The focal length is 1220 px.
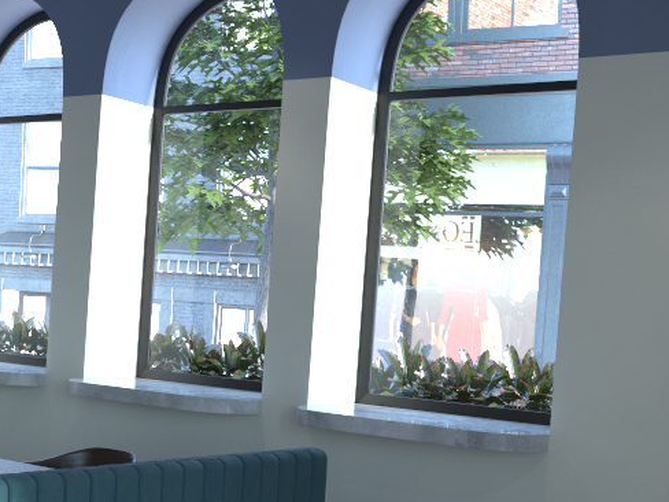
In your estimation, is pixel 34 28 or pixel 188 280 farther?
pixel 34 28

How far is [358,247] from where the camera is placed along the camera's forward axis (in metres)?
6.62

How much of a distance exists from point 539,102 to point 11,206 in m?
3.79

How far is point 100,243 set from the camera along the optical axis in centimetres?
719

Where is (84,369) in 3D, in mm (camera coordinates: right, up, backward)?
(-1481, -699, -7086)

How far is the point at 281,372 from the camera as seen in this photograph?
6.34m

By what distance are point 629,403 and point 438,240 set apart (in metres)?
1.51

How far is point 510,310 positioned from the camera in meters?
6.24

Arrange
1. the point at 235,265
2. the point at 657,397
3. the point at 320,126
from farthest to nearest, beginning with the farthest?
the point at 235,265 > the point at 320,126 > the point at 657,397

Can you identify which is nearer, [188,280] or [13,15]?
[188,280]

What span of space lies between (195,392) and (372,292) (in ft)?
3.61

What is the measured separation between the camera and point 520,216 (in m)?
6.26

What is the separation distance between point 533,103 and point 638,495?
2.04 m

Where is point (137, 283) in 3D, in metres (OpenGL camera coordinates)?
(-1.22, -0.20, -7.48)

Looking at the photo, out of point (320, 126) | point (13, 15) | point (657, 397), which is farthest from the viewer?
point (13, 15)

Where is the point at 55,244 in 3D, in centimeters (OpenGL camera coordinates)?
(-169, 4, -728)

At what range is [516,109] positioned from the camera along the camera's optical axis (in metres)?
6.33

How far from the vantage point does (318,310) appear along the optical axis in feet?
20.7

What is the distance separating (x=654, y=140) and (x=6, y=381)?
3.92 m

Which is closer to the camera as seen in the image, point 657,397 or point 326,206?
point 657,397

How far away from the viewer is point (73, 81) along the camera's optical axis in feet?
24.0

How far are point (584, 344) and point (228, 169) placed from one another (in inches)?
103

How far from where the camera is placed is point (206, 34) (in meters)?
7.43
